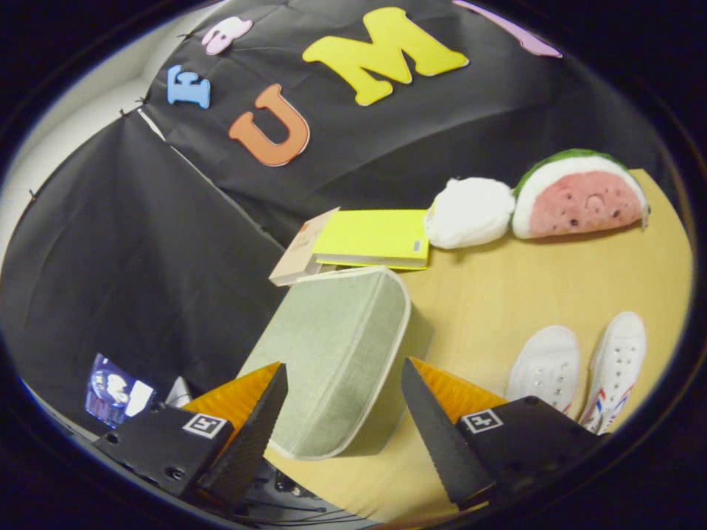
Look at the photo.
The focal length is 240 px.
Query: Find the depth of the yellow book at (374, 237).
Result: About 522 mm
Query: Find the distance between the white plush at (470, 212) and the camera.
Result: About 375 mm
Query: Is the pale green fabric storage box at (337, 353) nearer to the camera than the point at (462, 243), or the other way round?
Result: The pale green fabric storage box at (337, 353)
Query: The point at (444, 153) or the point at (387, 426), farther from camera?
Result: The point at (444, 153)
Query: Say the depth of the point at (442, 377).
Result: About 114 mm
